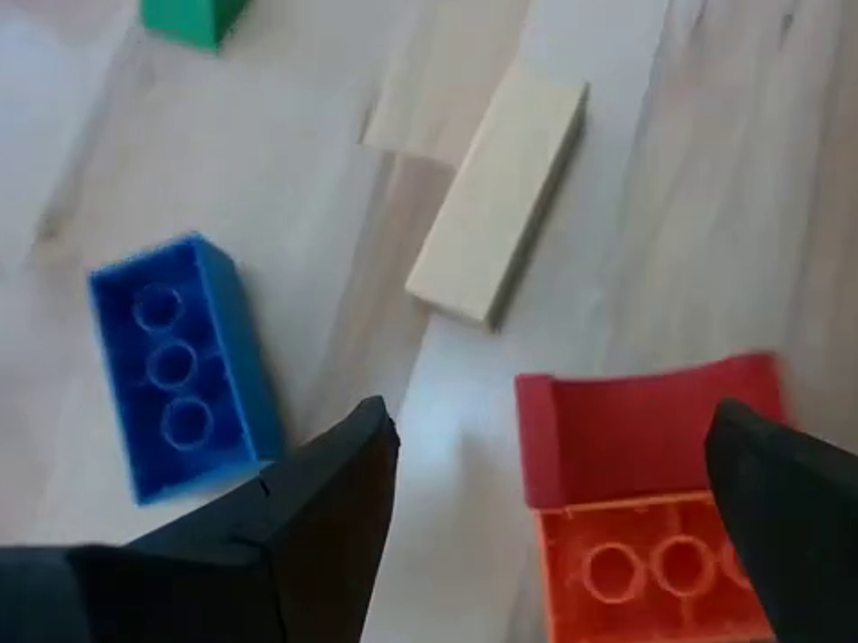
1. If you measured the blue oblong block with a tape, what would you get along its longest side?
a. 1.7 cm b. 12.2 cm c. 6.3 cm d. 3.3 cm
c
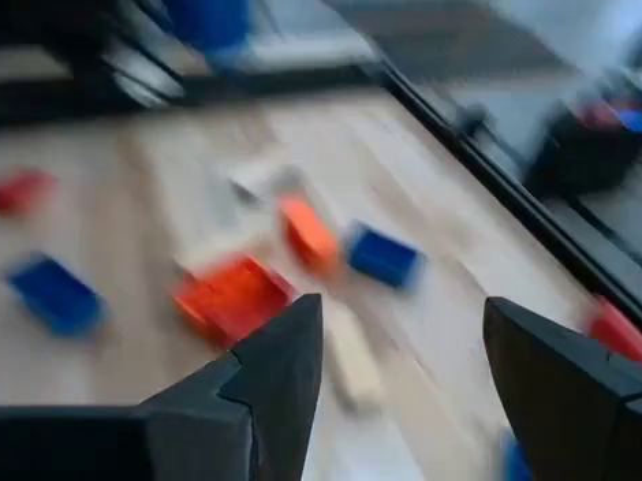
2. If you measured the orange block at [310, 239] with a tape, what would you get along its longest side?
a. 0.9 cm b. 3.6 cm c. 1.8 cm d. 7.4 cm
d
